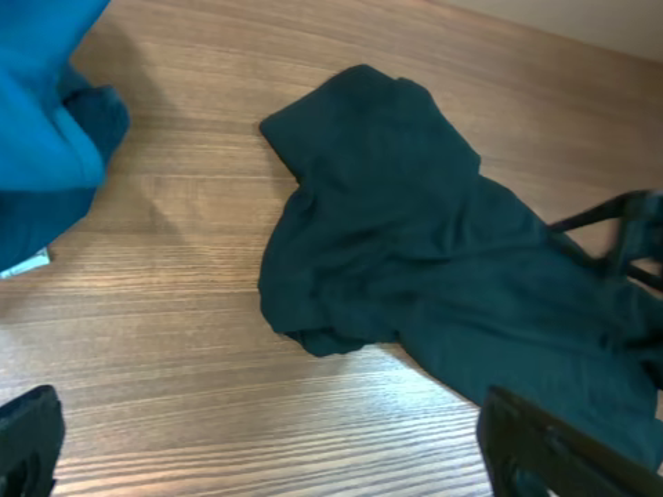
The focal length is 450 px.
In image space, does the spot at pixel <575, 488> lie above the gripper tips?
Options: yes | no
no
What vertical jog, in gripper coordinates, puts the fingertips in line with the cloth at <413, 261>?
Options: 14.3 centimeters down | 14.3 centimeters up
14.3 centimeters down
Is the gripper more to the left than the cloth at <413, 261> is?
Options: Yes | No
Yes
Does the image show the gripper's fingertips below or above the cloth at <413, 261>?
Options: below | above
below
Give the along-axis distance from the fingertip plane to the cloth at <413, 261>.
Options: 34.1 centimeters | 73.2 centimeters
34.1 centimeters
